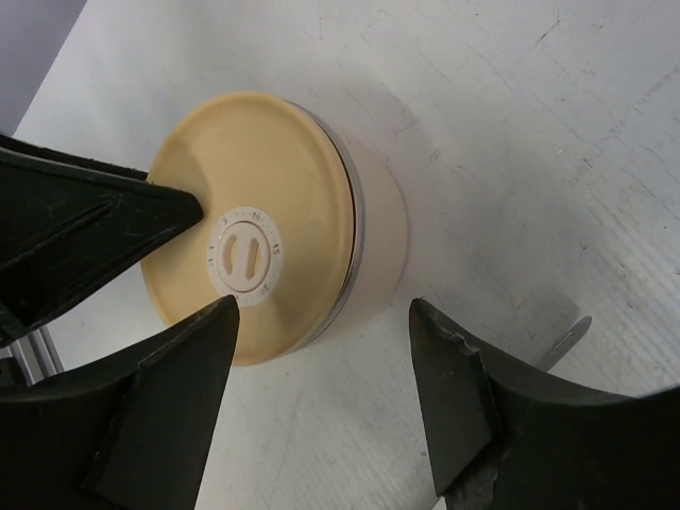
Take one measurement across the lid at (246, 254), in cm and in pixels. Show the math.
Real span ≈ 11.0 cm
Edge pixels: (239, 364), (258, 93)
Apparent span = √((258 − 239)² + (364 − 93)²) = 272 px
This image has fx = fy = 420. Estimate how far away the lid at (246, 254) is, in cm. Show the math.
Distance = focal length × real span / apparent span = 420 × 11.0 / 272 = 17.0 cm
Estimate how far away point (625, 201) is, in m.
0.169
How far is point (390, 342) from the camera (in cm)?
21.7
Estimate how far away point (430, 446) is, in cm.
11.8
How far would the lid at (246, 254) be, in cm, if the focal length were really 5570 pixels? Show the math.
Distance = focal length × real span / apparent span = 5570 × 11.0 / 272 = 225.3 cm
